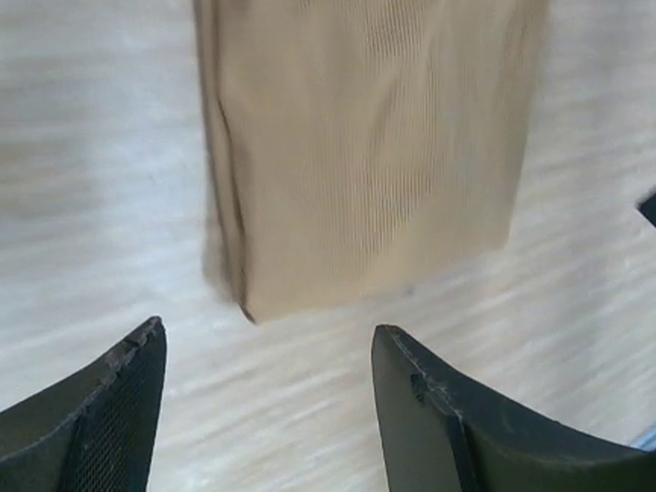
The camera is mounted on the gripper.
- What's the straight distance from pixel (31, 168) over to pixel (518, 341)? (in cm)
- ~31.3 centimeters.
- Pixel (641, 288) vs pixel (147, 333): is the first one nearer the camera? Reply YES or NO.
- NO.
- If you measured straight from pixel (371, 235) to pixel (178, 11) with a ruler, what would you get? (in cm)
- ~11.5 centimeters.
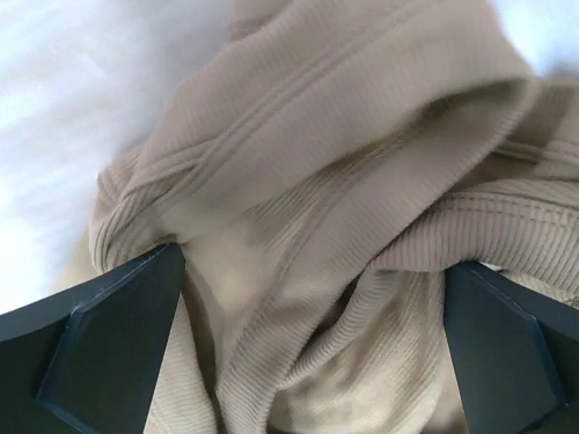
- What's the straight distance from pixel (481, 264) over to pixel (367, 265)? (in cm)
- ~3.0 centimeters.
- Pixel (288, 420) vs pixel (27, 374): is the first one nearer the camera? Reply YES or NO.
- NO.
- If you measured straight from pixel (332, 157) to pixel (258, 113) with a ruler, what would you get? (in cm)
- ~2.2 centimeters.
